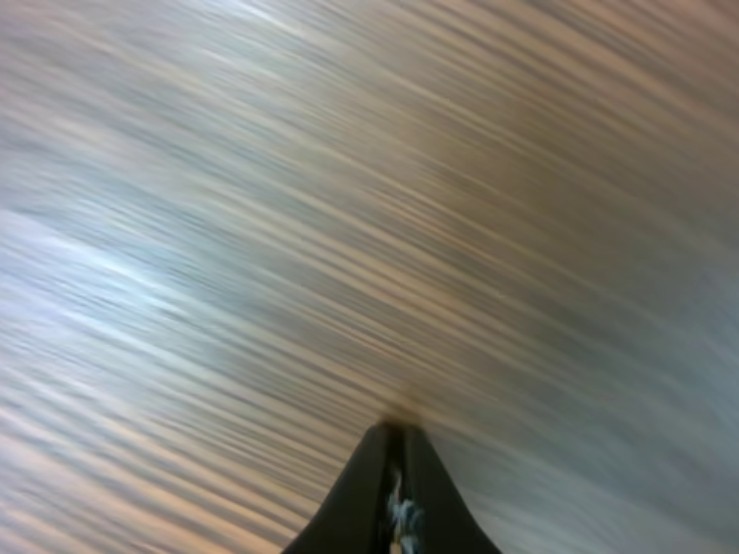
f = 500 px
**How far away does pixel (70, 393) sit from the point where this was shot? Reply in plain English.**
Roughly 106 mm from the viewpoint.

**For this image, determine the depth of pixel (79, 245). Reply in plain English.**
Somewhere near 95 mm.

**What is the distance between the camera and pixel (454, 465)? Reply in plain English.**
About 98 mm.

**Distance from pixel (354, 191) to pixel (167, 253)? Reply in plain English.**
I get 36 mm.

